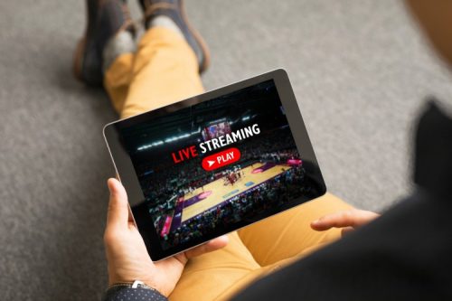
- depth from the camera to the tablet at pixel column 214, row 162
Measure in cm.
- Roughly 83.2 cm.
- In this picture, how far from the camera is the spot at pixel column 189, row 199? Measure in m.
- Roughly 0.827 m.
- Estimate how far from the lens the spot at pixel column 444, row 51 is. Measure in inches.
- Roughly 21.0 in.
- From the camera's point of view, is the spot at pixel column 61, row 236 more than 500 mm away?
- Yep.
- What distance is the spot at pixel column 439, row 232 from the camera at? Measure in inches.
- Roughly 19.9 in.
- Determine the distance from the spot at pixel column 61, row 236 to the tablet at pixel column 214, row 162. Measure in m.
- Roughly 0.351 m.
